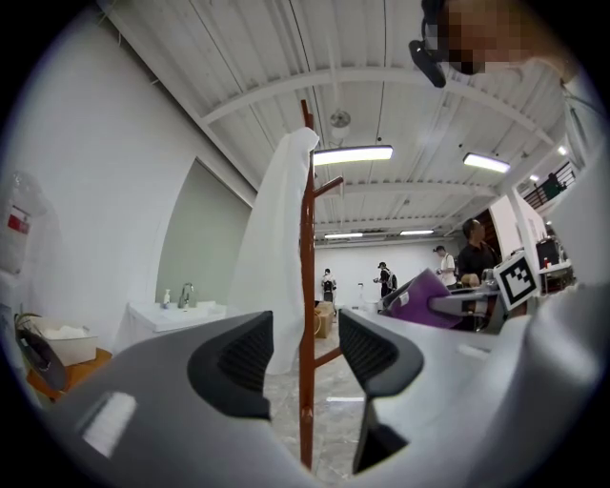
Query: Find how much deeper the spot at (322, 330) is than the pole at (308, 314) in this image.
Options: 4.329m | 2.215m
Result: 2.215m
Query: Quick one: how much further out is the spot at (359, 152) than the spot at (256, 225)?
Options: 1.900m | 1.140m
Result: 1.140m
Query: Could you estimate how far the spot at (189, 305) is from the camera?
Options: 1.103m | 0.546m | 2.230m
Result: 1.103m
